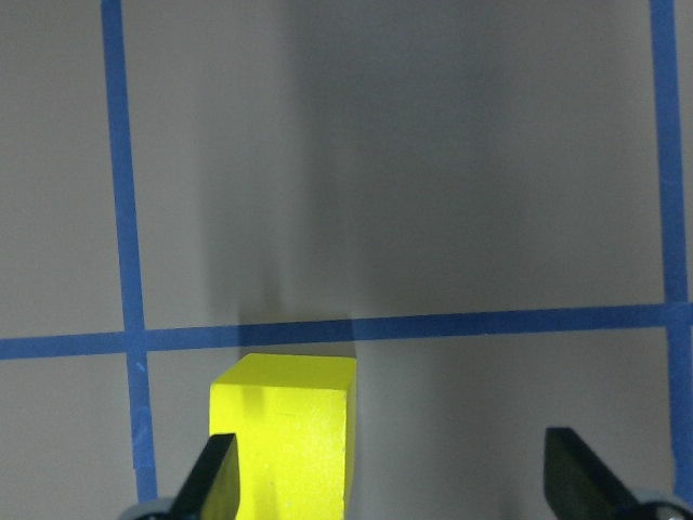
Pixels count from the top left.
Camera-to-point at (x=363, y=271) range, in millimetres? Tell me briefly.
Depth: 222 millimetres.
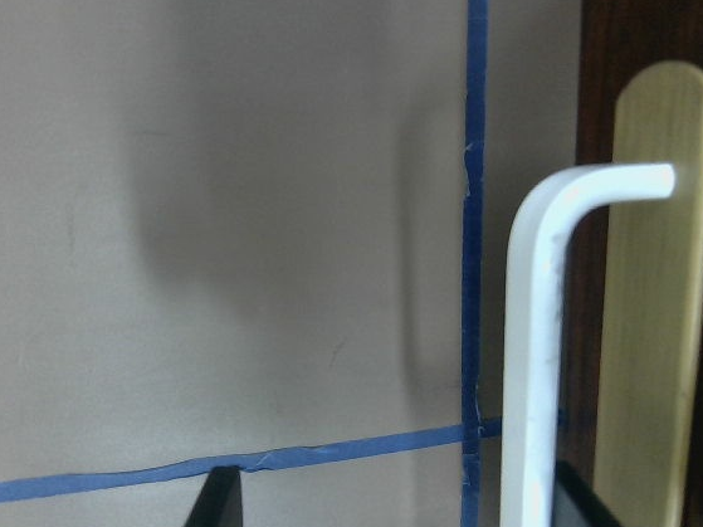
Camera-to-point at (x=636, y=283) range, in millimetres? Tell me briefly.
Depth: 172 millimetres.
